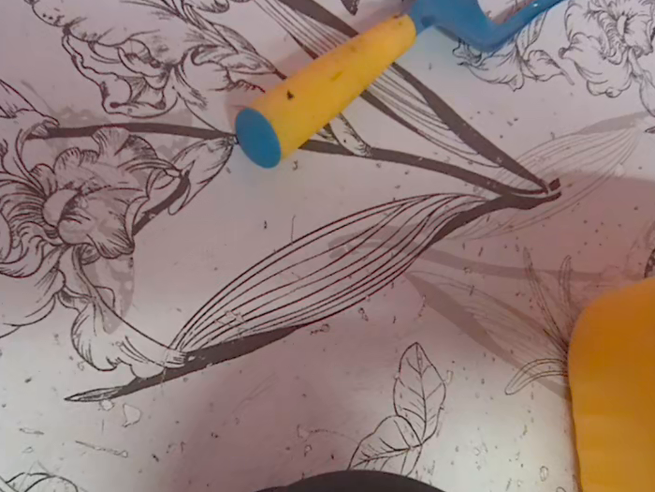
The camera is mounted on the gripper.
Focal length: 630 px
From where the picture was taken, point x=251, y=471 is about 24 cm away.
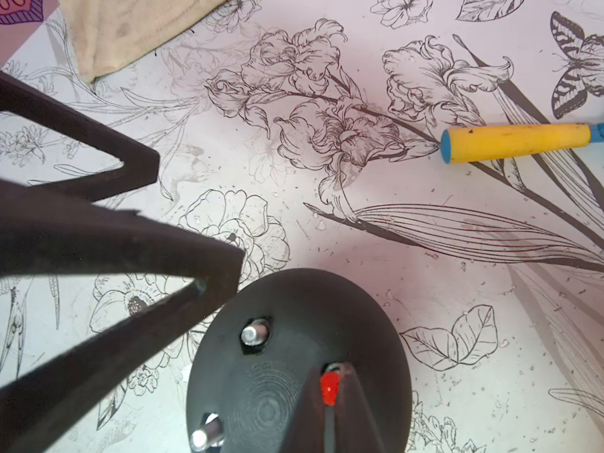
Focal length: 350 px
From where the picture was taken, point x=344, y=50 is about 31 cm away.
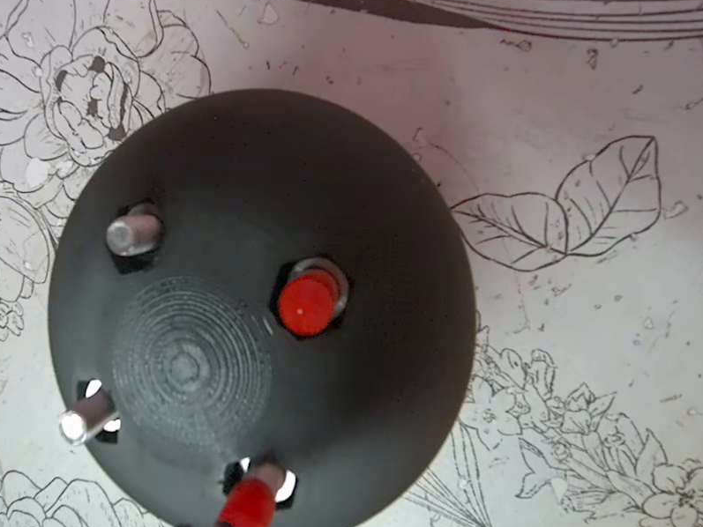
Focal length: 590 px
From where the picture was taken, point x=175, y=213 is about 12 cm away.
